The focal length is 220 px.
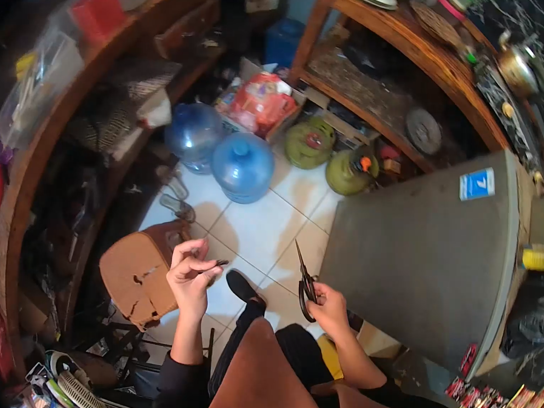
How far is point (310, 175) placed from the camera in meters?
1.30

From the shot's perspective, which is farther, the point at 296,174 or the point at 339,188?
the point at 296,174

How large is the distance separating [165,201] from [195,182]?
1248 mm

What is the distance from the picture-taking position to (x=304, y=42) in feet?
2.18

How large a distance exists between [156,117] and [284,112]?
1.998 feet

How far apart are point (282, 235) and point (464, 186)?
1009 mm

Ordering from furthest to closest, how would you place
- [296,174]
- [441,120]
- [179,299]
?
[296,174] > [441,120] > [179,299]

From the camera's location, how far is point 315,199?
1.29m

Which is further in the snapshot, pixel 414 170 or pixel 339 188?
pixel 414 170

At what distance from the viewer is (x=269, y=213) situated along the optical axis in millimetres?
1529

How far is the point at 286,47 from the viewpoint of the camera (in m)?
1.17

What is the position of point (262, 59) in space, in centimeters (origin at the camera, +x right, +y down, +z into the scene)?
(-7.7, -95.2, 121.2)

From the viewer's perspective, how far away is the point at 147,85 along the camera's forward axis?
27.58 inches

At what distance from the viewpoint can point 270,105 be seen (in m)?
0.94

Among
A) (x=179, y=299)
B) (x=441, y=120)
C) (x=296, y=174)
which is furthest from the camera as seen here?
(x=296, y=174)

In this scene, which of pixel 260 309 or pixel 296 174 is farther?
pixel 296 174

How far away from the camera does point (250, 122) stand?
932mm

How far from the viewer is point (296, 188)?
1291mm

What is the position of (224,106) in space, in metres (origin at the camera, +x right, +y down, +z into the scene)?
(-0.279, -0.560, 1.148)

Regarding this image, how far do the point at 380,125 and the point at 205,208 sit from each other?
99.7 cm

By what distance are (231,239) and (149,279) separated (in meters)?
0.64

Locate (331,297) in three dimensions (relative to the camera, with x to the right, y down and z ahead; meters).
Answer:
(0.108, 0.172, 0.367)

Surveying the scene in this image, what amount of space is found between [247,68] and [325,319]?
1.18 m
